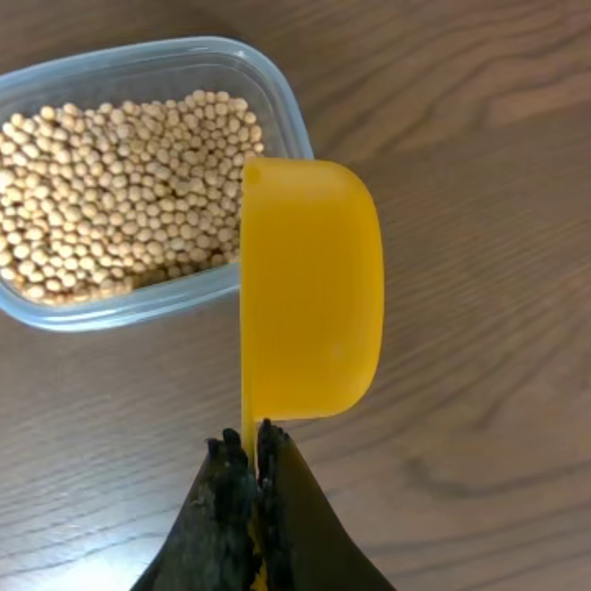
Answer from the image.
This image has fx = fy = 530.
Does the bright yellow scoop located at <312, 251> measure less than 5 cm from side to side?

Yes

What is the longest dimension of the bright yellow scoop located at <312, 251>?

5.3 cm

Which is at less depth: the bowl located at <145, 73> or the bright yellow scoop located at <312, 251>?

The bright yellow scoop

